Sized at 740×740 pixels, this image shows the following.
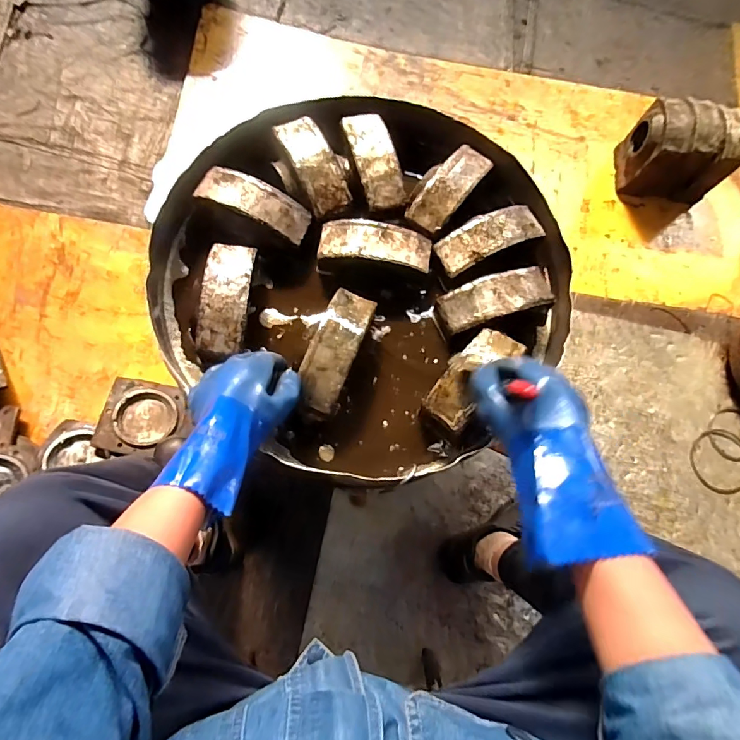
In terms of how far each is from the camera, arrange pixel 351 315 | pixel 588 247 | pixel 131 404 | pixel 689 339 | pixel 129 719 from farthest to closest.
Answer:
pixel 588 247, pixel 689 339, pixel 131 404, pixel 351 315, pixel 129 719

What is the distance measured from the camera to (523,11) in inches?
55.19

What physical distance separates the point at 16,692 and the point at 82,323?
0.975m

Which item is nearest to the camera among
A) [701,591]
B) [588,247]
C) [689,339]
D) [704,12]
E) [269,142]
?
[701,591]

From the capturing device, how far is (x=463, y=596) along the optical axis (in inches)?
32.85

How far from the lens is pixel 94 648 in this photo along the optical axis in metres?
0.251

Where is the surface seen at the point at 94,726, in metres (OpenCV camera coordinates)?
(-0.148, 0.191, 0.228)

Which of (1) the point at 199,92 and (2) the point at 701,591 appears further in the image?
(1) the point at 199,92

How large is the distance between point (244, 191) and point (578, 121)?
3.626 ft

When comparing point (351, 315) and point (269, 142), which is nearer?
point (351, 315)

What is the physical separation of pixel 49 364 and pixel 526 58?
1.568 metres

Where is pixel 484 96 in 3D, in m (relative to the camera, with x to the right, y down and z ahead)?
(0.329, -0.786, 1.276)

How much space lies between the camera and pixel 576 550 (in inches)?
13.60

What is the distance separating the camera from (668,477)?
0.949 meters

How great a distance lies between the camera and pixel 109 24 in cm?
130.6

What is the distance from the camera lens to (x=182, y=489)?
378 millimetres

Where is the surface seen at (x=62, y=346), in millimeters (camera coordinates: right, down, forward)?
(-707, -52, 994)

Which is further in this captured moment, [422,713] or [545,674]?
[545,674]

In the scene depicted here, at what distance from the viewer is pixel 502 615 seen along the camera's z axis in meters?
0.840

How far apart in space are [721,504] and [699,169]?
0.803m

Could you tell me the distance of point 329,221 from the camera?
648 mm

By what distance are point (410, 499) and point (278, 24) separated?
1417mm

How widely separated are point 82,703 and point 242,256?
506mm
